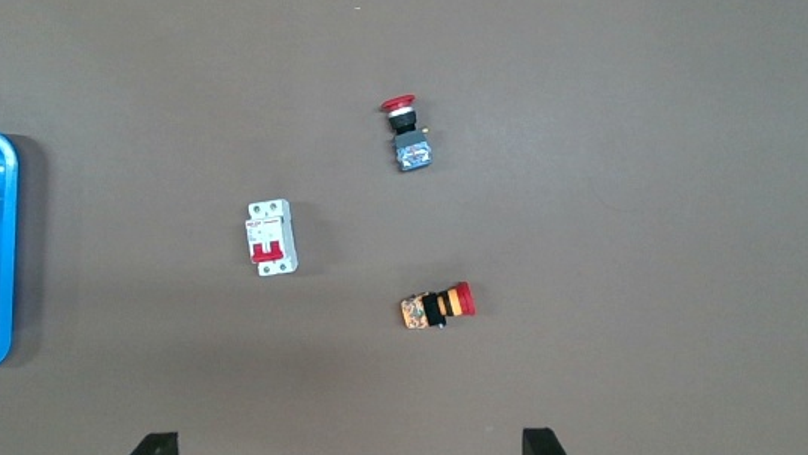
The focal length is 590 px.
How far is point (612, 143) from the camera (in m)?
0.646
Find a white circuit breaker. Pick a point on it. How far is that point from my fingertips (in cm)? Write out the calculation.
Where the fingertips would meet: at (350, 440), depth: about 16.4 cm
White circuit breaker: at (270, 217), depth: about 60.6 cm
Forward = object depth - fingertip depth = 60.6 - 16.4 = 44.2 cm
Right of the fingertips: about -11.2 cm
Down from the fingertips: about -7.1 cm
Distance = sqrt(forward^2 + right^2 + down^2) = sqrt(44.2^2 + (-11.2)^2 + (-7.1)^2) = 46.1 cm
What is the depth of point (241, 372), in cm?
66.4
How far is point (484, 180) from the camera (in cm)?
65.0
